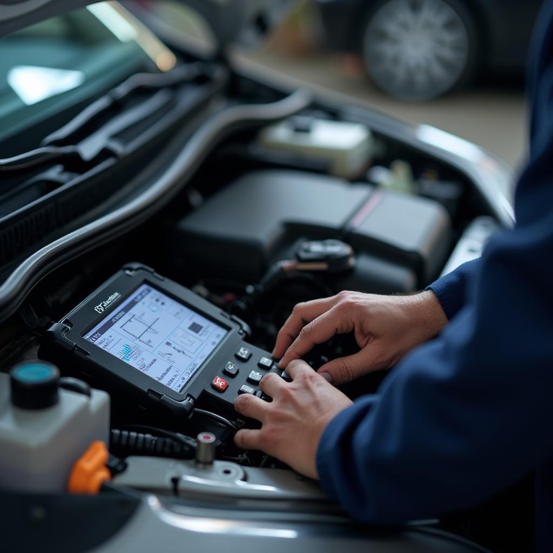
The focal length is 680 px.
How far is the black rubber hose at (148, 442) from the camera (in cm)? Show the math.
Edges: (110, 442), (195, 448)
Physical size ≈ 10.5 cm
Size in pixels = √((195 − 110)² + (448 − 442)²) = 85 px
Distance from the camera = focal length × physical size / size in pixels = 680 × 10.5 / 85 = 84.0 cm
